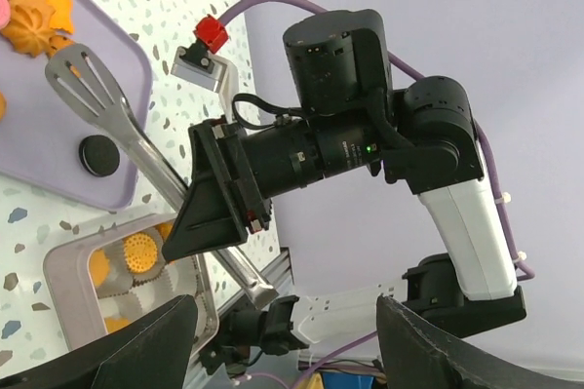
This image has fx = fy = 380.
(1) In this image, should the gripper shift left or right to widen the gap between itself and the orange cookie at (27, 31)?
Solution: right
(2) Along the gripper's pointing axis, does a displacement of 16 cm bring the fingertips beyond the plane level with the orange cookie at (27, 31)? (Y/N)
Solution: N
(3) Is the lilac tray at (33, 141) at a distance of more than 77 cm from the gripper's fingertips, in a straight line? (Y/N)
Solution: N
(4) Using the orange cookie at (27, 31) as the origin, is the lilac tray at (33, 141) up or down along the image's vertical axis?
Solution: down
